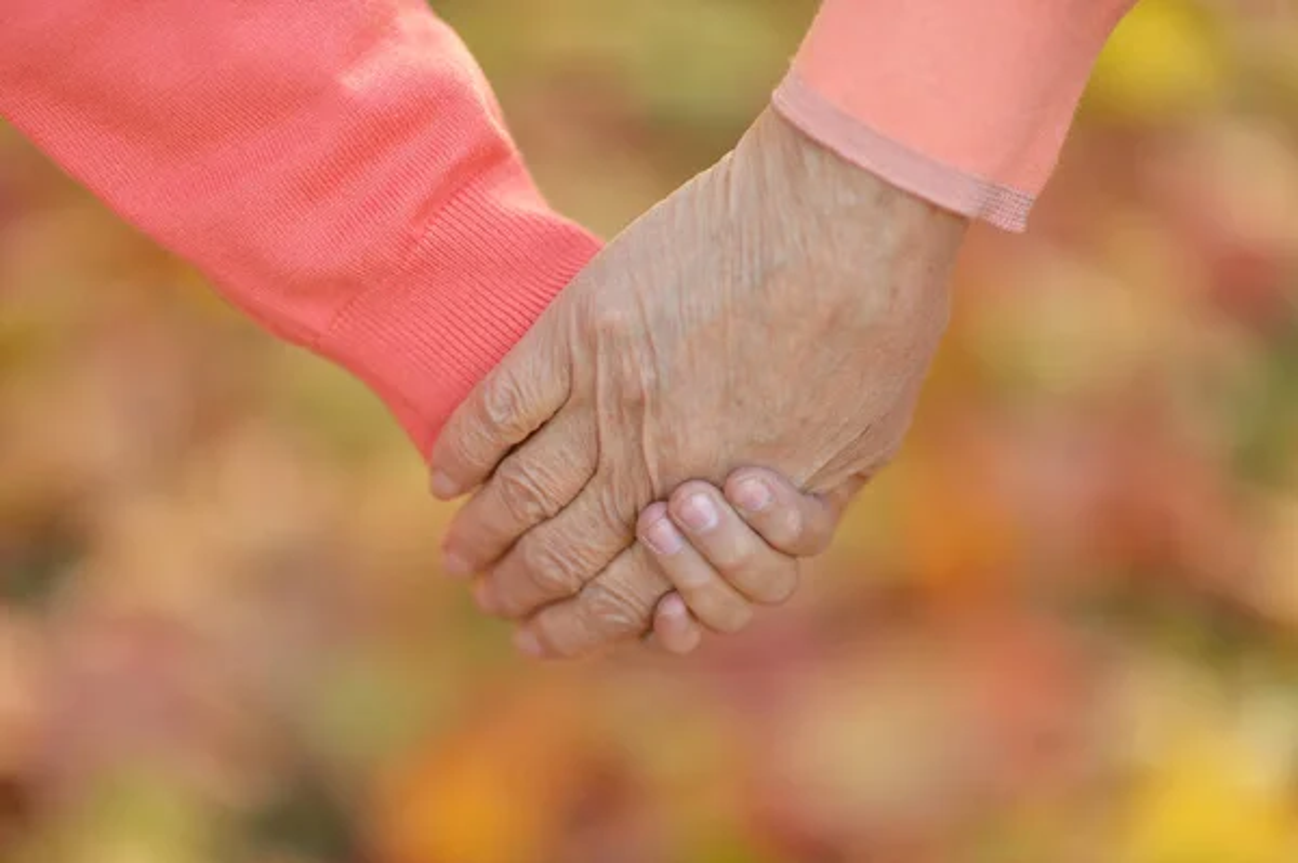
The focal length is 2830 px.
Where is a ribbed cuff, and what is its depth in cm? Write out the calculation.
Pixel: (459, 301)
Edges: (375, 390), (548, 208)
Apparent span = √((548 - 375)² + (390 - 208)²) = 251 px
Real span ≈ 6.4 cm
Depth = focal length × real span / apparent span = 2830 × 6.4 / 251 = 72.2 cm
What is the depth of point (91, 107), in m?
0.68
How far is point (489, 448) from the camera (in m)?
0.73
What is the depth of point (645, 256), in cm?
70.1
